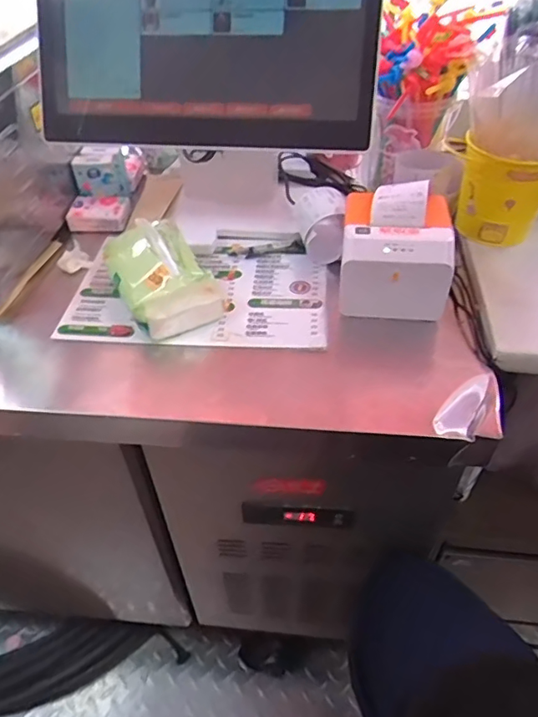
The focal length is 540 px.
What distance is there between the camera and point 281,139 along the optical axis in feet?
1.94

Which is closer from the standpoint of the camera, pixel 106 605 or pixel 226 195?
pixel 226 195

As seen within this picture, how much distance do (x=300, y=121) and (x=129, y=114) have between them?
192 millimetres

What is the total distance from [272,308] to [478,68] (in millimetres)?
353

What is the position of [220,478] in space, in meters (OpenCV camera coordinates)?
(-0.055, 0.134, 0.601)

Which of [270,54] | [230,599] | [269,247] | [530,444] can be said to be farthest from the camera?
[230,599]

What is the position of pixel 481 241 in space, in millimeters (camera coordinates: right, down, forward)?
(257, -141, 648)

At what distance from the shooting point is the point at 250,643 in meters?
1.08

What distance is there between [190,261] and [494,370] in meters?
0.34

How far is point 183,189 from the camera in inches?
31.41

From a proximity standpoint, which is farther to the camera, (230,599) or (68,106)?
(230,599)

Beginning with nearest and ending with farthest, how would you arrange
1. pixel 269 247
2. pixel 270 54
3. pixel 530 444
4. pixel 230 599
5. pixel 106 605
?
pixel 270 54, pixel 269 247, pixel 530 444, pixel 230 599, pixel 106 605

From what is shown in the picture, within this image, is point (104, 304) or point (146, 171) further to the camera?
point (146, 171)

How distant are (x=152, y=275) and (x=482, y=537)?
0.61 meters

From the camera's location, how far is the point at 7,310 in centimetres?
60.6

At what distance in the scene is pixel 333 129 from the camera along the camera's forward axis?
590 millimetres

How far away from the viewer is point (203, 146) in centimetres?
61.4

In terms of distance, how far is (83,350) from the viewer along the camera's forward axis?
56.7 cm

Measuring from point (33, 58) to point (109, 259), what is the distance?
0.819 feet

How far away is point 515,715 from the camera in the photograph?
0.50 m

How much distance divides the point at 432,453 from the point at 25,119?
23.40 inches

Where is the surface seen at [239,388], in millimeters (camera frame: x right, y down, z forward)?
(-29, 29, 526)

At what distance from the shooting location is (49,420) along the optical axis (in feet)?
1.69
